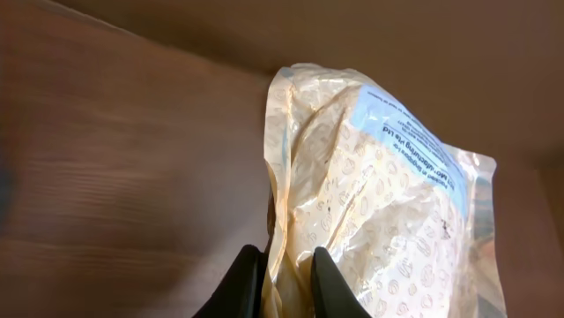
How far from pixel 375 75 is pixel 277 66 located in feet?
0.72

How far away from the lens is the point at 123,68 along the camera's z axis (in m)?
0.50

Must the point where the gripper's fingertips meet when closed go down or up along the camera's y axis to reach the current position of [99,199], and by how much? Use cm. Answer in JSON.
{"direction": "down", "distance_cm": 2.5}

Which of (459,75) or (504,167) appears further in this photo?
(504,167)

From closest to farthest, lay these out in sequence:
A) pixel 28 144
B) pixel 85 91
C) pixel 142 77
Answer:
pixel 28 144 → pixel 85 91 → pixel 142 77

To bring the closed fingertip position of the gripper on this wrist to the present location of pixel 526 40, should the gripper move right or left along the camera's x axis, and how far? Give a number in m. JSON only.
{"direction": "right", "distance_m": 0.441}

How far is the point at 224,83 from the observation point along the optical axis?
571mm

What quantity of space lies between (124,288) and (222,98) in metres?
0.36

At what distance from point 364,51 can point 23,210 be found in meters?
0.61

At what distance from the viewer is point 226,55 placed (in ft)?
1.92

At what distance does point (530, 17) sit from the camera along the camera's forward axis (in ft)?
1.53

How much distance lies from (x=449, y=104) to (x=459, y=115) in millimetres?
77

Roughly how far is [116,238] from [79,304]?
0.298ft

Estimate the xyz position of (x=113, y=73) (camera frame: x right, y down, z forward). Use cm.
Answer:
(-29.3, -14.9, 49.1)

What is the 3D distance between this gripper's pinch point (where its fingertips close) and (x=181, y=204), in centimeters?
41.2

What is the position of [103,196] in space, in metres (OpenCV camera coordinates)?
(-0.271, 0.055, 0.429)

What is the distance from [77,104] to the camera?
454 mm

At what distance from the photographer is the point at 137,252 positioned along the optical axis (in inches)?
16.72

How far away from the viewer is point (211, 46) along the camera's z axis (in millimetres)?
569

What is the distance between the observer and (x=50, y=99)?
1.448ft

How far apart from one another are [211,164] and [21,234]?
0.901ft

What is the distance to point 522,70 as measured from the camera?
58.7cm

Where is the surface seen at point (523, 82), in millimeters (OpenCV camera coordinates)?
(529, -170, 623)

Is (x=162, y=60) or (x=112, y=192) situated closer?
(x=112, y=192)

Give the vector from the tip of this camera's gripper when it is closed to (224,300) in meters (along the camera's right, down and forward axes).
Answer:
(-0.011, -0.004, -0.035)

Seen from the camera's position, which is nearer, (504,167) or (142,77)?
(142,77)

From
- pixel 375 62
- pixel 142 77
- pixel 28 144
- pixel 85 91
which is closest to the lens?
pixel 28 144
